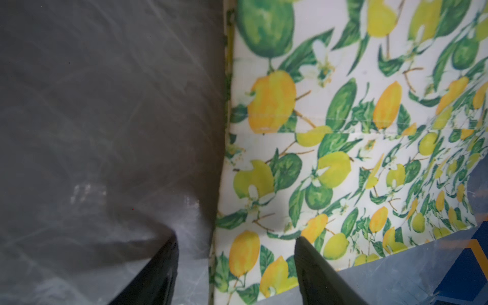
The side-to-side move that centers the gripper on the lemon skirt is 0.07 metres to the right.
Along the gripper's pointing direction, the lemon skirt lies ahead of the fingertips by 0.03 metres.
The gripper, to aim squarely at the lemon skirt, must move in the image up.
